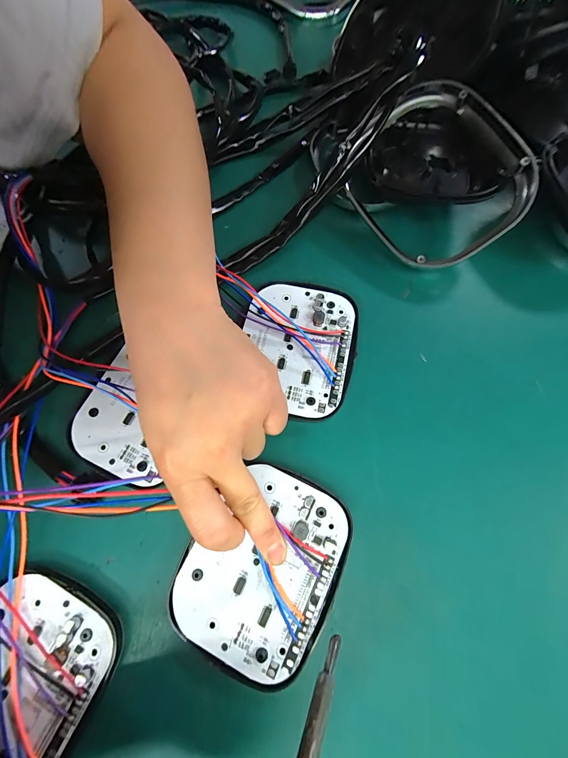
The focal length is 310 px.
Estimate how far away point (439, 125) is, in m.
0.22
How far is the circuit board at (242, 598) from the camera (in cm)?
18.3
